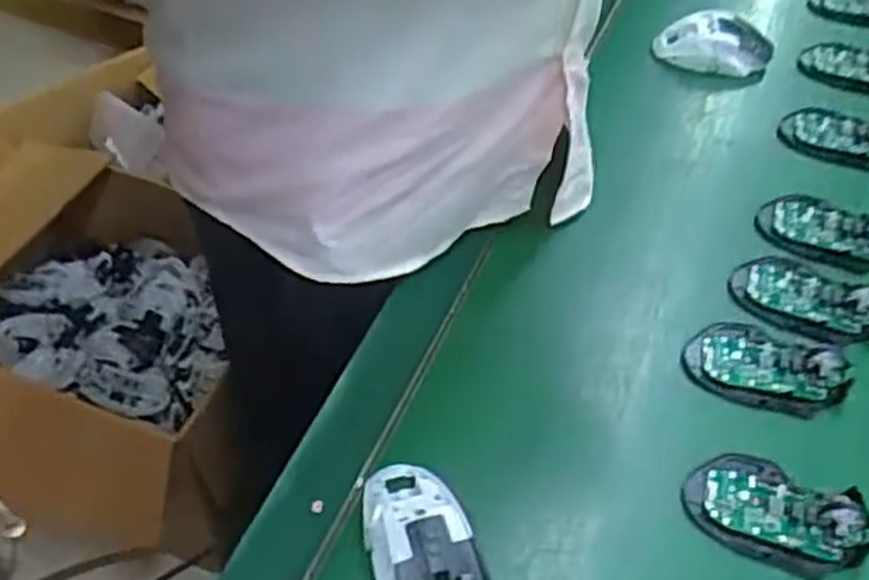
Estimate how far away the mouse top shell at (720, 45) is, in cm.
91.2
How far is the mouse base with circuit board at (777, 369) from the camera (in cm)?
65.9
